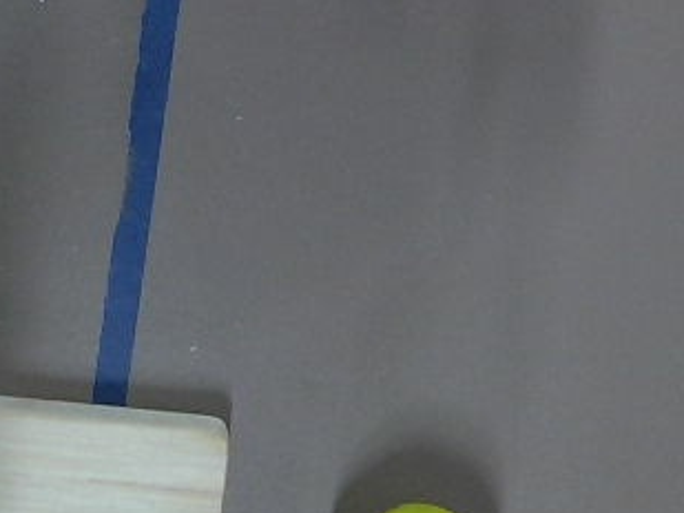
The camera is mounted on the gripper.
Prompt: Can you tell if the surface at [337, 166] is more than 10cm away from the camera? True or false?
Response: True.

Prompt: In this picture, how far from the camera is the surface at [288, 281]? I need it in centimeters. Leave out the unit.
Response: 30.3

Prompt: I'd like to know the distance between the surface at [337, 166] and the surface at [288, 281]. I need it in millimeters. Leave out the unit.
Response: 37

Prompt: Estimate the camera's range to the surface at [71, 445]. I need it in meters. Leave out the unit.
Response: 0.288

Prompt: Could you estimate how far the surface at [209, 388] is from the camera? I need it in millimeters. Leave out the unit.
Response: 304

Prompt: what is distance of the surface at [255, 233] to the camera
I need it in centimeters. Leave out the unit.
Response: 29.9

